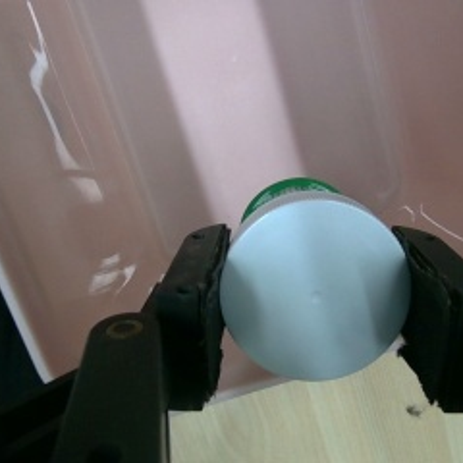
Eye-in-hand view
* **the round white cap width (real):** 3.9cm
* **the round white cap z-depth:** 8.4cm
